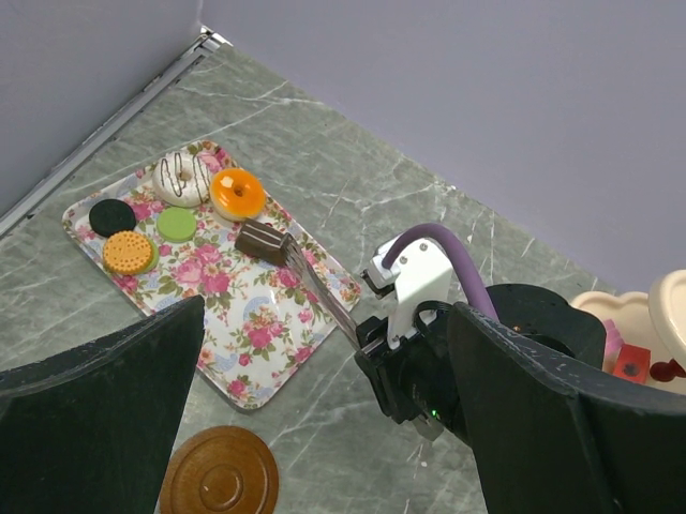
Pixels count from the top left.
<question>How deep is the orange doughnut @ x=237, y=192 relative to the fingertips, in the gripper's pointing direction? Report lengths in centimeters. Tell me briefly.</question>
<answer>Looks like 31.3 centimeters.</answer>
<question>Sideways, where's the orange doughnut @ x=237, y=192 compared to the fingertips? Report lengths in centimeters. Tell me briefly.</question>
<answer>Looks like 12.8 centimeters to the left.</answer>
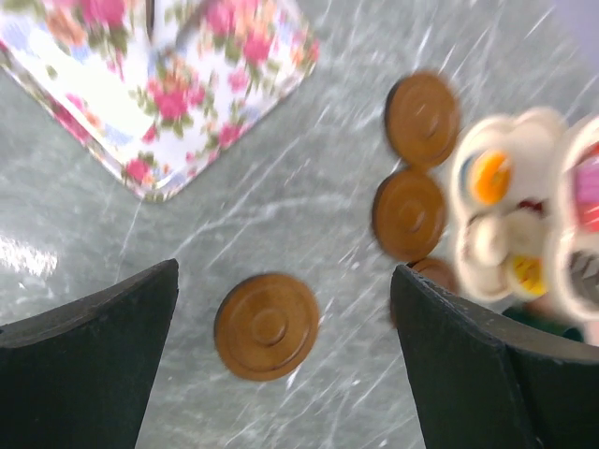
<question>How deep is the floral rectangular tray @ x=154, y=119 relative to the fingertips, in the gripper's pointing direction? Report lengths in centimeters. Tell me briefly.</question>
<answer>Looks like 17.4 centimeters.</answer>
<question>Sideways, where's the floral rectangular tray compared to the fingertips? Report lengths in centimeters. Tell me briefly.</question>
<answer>Looks like 11.3 centimeters to the left.</answer>
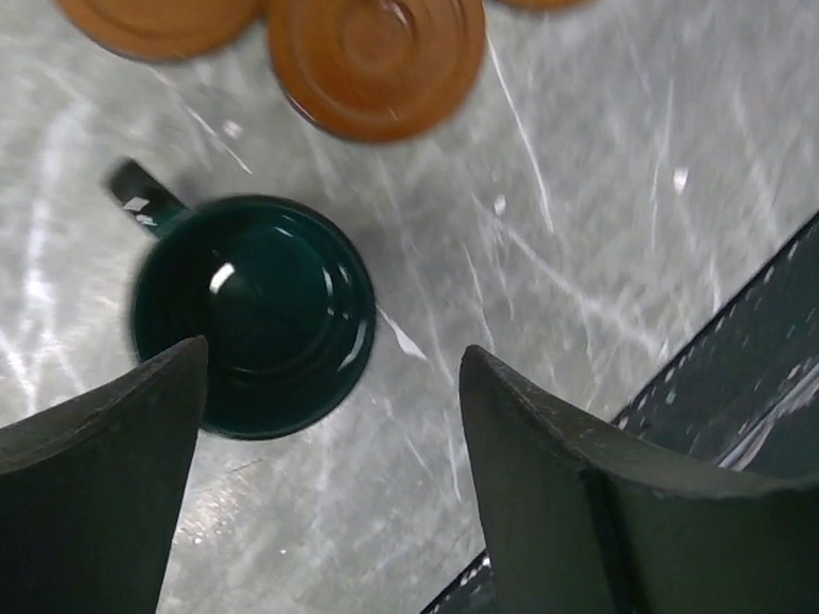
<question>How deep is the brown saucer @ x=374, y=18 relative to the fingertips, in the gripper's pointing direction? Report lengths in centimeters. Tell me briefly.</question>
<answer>Looks like 19.7 centimeters.</answer>
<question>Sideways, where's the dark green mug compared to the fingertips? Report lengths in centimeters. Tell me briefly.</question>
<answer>Looks like 4.3 centimeters to the left.</answer>
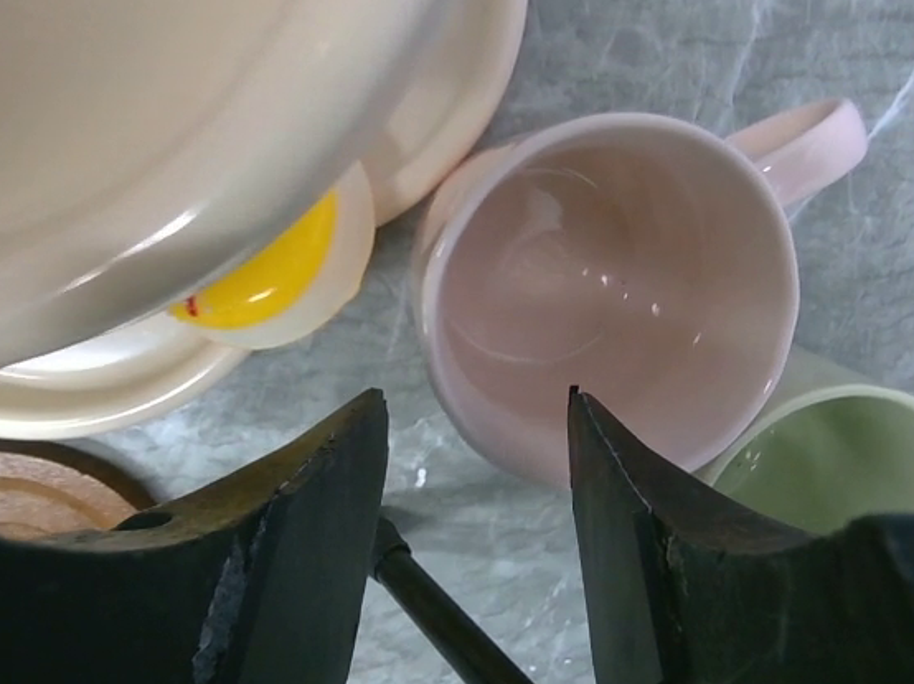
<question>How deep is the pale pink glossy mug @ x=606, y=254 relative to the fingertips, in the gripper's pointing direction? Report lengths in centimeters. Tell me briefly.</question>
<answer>Looks like 7.6 centimeters.</answer>
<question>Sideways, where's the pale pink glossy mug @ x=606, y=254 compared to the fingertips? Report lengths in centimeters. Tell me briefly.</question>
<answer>Looks like 4.0 centimeters to the right.</answer>
